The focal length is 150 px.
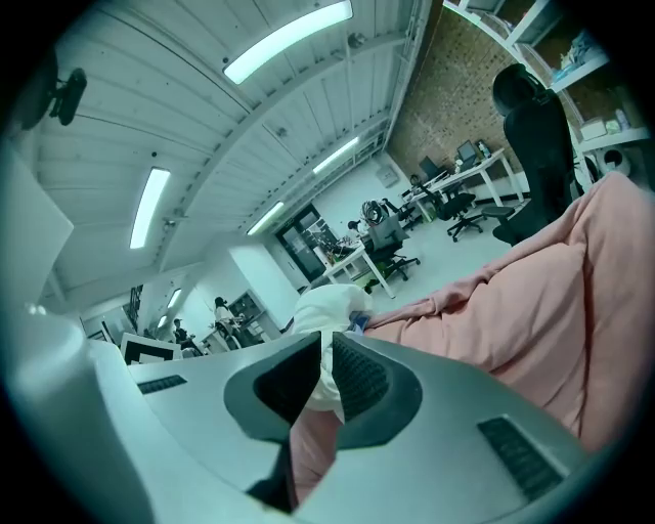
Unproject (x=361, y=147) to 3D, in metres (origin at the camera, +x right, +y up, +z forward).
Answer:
(0.918, 2.993, 3.619)

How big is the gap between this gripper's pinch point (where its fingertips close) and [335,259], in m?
1.82

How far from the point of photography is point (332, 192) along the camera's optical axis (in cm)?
438.1

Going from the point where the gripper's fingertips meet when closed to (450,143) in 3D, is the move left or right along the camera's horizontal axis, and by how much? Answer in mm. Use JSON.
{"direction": "right", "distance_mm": 2183}

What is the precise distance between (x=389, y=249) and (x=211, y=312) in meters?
4.68

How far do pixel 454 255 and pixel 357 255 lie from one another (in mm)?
1262

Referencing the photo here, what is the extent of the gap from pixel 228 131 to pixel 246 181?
119.5 centimetres

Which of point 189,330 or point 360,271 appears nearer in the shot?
point 360,271

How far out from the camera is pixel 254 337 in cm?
331.4

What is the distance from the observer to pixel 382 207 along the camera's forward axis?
216.6 cm

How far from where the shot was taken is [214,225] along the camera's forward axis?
297.4 cm

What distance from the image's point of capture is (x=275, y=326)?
3.32 metres

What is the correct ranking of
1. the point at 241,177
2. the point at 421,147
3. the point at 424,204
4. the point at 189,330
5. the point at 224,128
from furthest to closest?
the point at 189,330 > the point at 424,204 > the point at 421,147 > the point at 241,177 > the point at 224,128

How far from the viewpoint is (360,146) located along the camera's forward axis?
11.750 ft

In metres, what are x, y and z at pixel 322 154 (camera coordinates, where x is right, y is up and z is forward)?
(-0.113, 2.425, 3.194)

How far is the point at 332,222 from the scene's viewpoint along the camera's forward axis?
14.782 ft

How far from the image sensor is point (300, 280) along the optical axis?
4828 mm

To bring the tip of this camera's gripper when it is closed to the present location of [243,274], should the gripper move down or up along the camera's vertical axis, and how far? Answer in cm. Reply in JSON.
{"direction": "down", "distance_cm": 31.8}

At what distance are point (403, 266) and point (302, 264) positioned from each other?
122.93 inches

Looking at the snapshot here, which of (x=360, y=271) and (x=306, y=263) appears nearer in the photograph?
(x=360, y=271)

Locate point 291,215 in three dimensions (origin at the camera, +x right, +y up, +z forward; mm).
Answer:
(-1122, 1326, 4591)

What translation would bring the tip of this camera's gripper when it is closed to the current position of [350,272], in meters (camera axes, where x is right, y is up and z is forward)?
(0.447, -0.221, 2.856)

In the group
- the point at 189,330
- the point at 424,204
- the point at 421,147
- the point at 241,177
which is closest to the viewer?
the point at 241,177

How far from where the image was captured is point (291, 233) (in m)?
4.74

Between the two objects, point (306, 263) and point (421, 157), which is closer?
point (421, 157)

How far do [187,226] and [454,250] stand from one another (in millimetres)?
4406

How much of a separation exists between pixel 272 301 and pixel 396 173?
4.90m
